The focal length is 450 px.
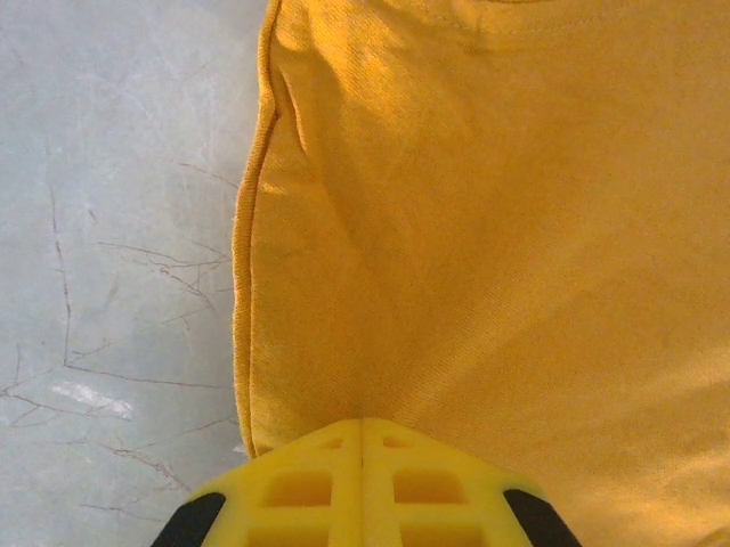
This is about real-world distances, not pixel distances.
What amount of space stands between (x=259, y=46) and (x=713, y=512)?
194mm

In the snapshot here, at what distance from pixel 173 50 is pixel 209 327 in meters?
0.06

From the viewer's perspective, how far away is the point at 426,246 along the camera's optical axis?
0.11 m

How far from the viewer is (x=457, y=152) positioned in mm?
111

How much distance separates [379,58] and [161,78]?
49 mm

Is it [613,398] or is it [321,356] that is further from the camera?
[613,398]

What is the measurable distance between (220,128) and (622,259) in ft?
0.37

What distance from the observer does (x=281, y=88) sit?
101 mm

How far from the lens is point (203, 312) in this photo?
4.19 inches

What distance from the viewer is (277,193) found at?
0.10m

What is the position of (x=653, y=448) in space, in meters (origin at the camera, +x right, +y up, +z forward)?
(0.089, -0.053, 0.134)

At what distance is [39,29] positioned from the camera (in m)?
0.09

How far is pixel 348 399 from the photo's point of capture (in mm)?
110

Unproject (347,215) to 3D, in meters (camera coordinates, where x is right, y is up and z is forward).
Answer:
(-0.003, 0.014, 0.106)

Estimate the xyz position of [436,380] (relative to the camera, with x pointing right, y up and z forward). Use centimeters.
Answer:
(2.0, -2.7, 11.5)

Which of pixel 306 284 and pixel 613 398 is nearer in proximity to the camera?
pixel 306 284

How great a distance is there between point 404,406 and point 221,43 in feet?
0.32

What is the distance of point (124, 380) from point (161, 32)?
0.08m

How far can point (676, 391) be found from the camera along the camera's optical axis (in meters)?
0.13

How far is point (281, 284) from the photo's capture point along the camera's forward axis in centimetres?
10.3
